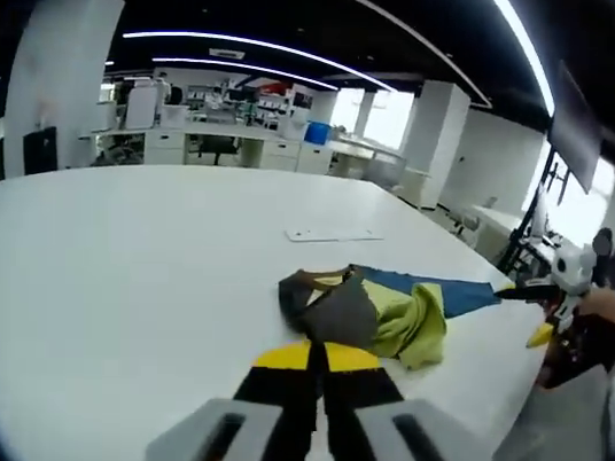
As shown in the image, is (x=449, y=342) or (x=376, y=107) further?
(x=376, y=107)

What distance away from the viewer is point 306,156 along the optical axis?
8.329ft

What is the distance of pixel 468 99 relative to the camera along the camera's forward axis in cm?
353.7

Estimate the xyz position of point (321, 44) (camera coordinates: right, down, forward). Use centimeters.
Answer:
(25.9, -386.0, 390.1)

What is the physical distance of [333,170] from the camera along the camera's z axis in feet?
11.192

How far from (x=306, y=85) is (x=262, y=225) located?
723.8 cm

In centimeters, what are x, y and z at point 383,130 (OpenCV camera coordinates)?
(191.7, -257.7, 558.5)

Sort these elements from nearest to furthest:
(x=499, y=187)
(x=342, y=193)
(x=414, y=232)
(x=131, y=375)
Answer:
(x=131, y=375) → (x=414, y=232) → (x=342, y=193) → (x=499, y=187)

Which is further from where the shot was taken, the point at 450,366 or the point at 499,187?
the point at 499,187

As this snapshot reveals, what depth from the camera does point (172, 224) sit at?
50.4cm

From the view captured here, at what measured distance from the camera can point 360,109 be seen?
6.205m

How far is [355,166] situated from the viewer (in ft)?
10.750

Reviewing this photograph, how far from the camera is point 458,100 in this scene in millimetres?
3459

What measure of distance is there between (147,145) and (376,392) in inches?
95.00

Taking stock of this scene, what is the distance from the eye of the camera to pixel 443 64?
293.8 cm

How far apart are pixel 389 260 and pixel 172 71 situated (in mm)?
7610

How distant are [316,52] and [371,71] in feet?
4.716

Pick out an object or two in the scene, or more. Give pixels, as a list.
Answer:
- garment (379, 311)
